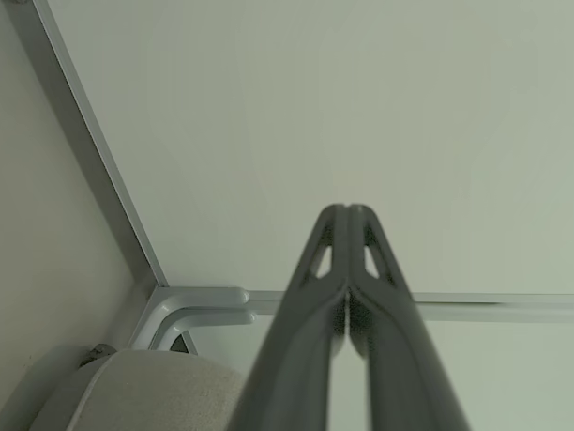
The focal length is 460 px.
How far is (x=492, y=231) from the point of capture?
28.24 inches

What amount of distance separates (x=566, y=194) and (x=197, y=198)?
23.20 inches

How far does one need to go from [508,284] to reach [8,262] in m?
0.794

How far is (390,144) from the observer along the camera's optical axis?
0.668 metres

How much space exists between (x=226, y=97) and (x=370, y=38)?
0.721ft

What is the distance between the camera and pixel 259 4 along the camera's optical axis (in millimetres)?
596

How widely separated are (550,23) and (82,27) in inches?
24.16

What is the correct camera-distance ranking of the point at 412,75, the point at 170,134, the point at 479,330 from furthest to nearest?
the point at 479,330 → the point at 170,134 → the point at 412,75

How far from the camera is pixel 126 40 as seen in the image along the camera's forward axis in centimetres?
65.1

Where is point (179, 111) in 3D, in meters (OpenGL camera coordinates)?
(-0.157, 0.154, -0.699)

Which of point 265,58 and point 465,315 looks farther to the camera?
point 465,315

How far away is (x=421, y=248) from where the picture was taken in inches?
30.06

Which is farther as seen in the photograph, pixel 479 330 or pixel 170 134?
pixel 479 330

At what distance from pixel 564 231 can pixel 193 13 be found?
25.26 inches

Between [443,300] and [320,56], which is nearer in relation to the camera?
[320,56]

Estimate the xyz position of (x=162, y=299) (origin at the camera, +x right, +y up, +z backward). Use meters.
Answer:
(-0.246, -0.168, -0.933)

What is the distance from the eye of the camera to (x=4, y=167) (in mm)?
676

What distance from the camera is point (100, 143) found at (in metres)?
0.752

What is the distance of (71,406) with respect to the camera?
0.702 metres

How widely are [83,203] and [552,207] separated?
787 millimetres

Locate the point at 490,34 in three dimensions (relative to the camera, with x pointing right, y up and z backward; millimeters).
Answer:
(257, 229, -554)

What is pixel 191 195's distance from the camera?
78.3 cm

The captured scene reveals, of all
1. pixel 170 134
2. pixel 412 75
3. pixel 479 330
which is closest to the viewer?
pixel 412 75
